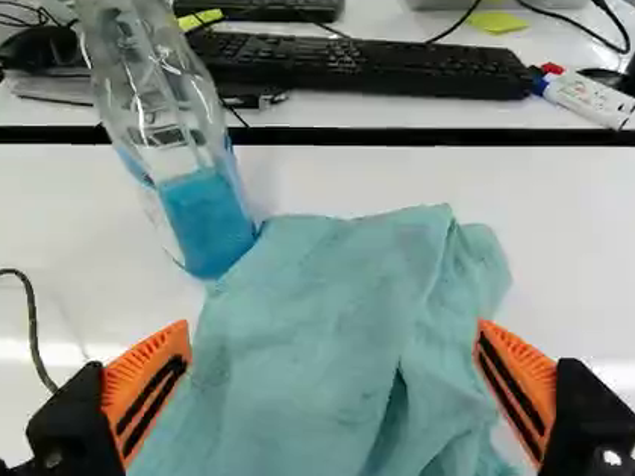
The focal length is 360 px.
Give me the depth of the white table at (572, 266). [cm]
28.0 cm
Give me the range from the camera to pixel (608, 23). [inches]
23.1 in
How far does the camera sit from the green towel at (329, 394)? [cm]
18.3 cm
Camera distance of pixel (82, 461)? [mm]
106 mm
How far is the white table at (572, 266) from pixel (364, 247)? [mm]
172 mm
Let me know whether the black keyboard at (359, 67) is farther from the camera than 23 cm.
Yes
